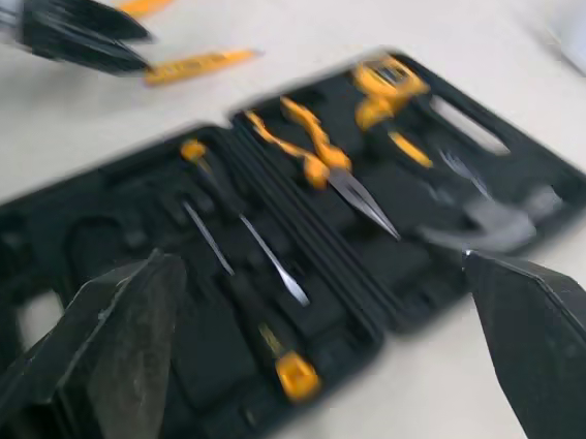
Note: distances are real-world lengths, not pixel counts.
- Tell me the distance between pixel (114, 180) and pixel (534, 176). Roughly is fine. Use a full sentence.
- From pixel (114, 180) to pixel (534, 176) it is 29 cm.
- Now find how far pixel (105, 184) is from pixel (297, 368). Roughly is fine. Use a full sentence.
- Taking depth into account, pixel (297, 368) and pixel (105, 184) are 19 cm apart.
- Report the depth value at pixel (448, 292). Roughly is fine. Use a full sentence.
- The depth of pixel (448, 292) is 22 cm.
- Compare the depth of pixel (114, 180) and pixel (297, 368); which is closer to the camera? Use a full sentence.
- Of pixel (114, 180) and pixel (297, 368), the camera is closer to pixel (297, 368).
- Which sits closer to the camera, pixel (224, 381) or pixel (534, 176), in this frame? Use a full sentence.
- Between pixel (534, 176) and pixel (224, 381), the nearer to the camera turns out to be pixel (224, 381).
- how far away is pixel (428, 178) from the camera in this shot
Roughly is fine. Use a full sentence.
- The distance between the lens and pixel (428, 178) is 27 cm.
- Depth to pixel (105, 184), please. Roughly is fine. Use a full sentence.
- Relative to the camera, pixel (105, 184) sits at a depth of 29 cm.
